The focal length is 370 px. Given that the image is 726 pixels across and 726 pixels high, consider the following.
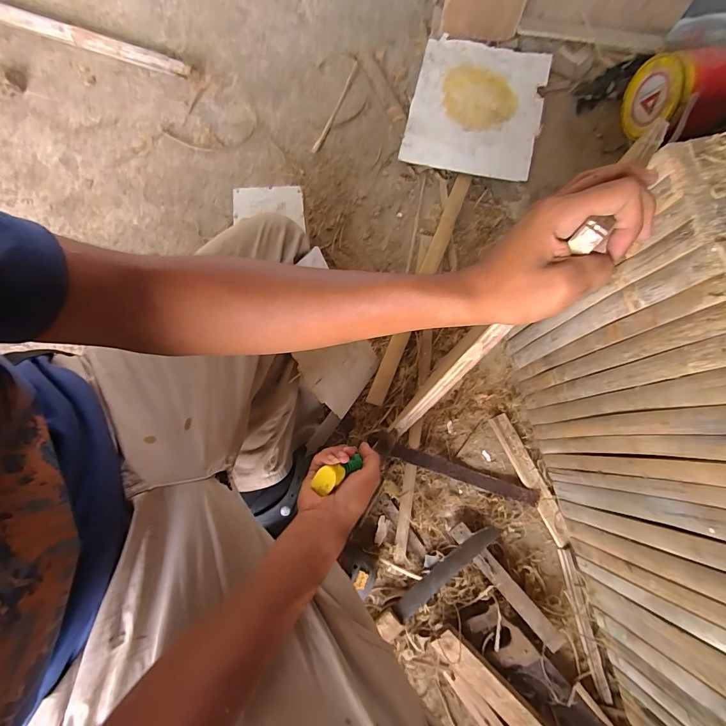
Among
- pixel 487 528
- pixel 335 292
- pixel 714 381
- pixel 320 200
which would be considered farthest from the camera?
pixel 320 200

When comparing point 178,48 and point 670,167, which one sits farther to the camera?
point 178,48

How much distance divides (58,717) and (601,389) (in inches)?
26.06

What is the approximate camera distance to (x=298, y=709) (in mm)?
306

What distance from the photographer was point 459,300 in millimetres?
271

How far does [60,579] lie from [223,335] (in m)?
0.212

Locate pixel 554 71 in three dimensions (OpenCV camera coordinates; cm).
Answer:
(45.6, -69.3, 87.7)

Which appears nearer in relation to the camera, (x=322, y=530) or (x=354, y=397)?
(x=322, y=530)

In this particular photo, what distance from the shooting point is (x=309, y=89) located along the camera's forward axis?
0.869 metres

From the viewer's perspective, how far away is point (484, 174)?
2.678 ft

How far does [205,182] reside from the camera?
0.810 meters

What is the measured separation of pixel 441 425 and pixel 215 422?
452mm

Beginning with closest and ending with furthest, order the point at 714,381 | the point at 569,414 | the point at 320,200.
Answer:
the point at 714,381 → the point at 569,414 → the point at 320,200

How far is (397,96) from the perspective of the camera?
0.892 meters

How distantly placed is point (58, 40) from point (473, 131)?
3.157 feet

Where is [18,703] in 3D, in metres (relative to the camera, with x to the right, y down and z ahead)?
(-0.212, 0.209, 0.226)

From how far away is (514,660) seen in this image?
0.613 metres

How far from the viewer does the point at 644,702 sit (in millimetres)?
555

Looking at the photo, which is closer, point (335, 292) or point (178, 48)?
point (335, 292)

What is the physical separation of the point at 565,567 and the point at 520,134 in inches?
34.94

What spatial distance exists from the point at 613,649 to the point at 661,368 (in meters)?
0.507

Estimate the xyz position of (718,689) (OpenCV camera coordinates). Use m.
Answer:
(0.404, 0.371, 0.419)

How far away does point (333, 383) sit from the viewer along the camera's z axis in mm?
673
